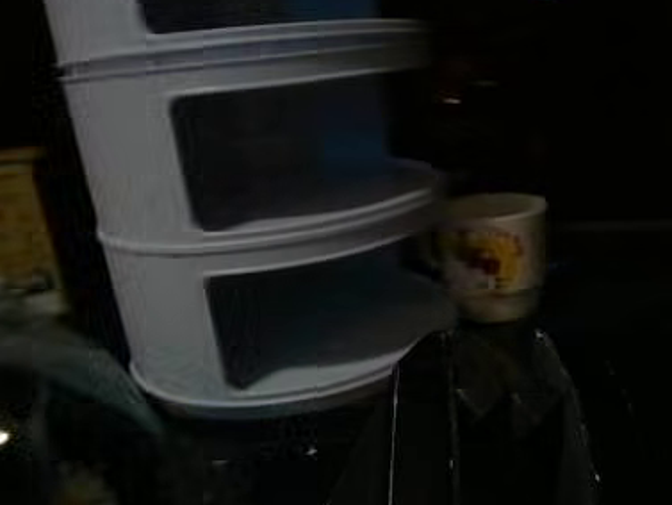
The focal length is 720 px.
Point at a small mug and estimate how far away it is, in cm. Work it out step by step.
Position in the image: (489, 252)
Edges: (439, 257), (544, 257)
Size in pixels = 544 - 439 = 105 px
Real size ≈ 7.8 cm
Distance from the camera = focal length × real size / size in pixels = 720 × 7.8 / 105 = 53.5 cm
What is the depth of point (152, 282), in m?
0.42
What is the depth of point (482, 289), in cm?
52.9
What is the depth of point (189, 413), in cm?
43.9
